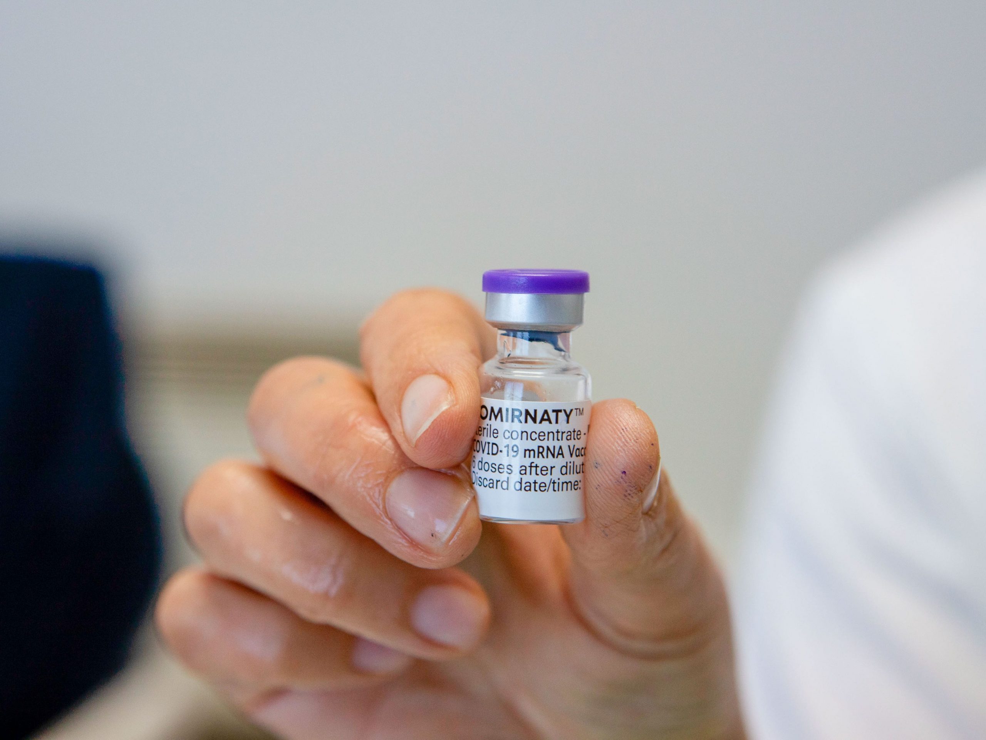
If you measured straight from the white label at (530,460) to the vial at (532,400) with a ruler, what would you get? Round it.
About 1 cm.

Give me a length estimate for the vial at (532,400). Round it.
It comes to about 4 cm.

Is the vial at (532,400)'s width under 3 cm?
Yes

